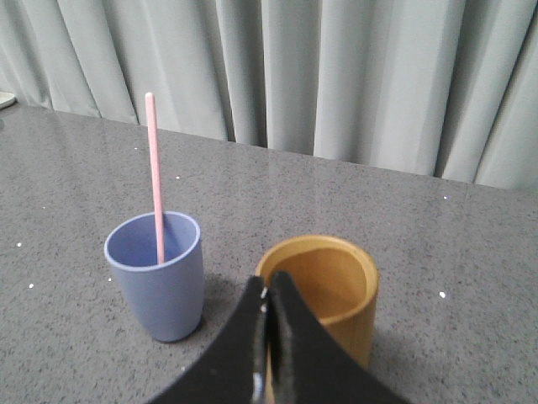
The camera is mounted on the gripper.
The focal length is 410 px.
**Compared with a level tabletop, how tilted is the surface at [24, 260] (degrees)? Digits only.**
0

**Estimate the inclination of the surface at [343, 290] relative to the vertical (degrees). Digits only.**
2

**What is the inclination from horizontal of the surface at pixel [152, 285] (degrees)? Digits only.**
84

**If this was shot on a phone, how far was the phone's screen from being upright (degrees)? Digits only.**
34

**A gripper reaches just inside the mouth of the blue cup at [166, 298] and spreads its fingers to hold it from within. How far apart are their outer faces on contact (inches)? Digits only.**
2.9

